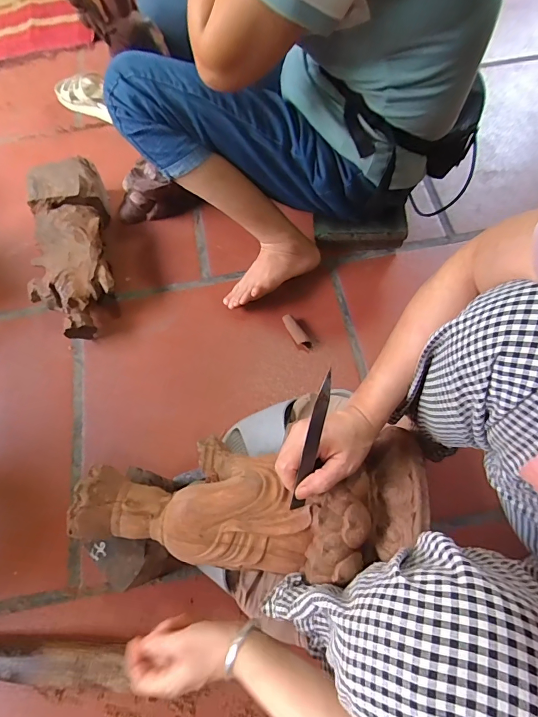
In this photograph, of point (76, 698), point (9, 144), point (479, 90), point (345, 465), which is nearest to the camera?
point (345, 465)

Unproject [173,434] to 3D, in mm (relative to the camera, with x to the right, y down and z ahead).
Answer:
(-167, 133, 694)

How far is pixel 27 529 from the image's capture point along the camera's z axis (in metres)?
0.641

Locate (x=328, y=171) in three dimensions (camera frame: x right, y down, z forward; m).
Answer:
(0.093, -0.293, 0.622)

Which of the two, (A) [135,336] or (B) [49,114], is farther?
(B) [49,114]

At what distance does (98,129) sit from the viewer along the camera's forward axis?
97.2cm

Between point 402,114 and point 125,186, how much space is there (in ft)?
1.784

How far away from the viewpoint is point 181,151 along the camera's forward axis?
58.9 centimetres

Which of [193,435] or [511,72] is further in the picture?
[511,72]

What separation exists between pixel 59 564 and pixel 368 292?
2.372ft

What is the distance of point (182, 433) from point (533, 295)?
22.31 inches

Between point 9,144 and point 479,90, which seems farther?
point 9,144

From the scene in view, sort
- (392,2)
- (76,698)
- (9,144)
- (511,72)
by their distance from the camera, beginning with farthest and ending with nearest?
(511,72) → (9,144) → (76,698) → (392,2)

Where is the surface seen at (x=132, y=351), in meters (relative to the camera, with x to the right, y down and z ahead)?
(-0.247, -0.012, 0.720)

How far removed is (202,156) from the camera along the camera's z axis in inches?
23.60

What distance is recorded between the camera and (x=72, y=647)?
0.537m

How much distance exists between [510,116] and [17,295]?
49.93 inches

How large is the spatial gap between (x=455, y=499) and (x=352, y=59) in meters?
0.664

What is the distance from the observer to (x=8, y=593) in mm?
603

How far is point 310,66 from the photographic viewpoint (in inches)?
22.67

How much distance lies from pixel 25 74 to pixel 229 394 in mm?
1037

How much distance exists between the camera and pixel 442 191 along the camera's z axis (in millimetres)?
891

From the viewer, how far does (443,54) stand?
50.3 cm
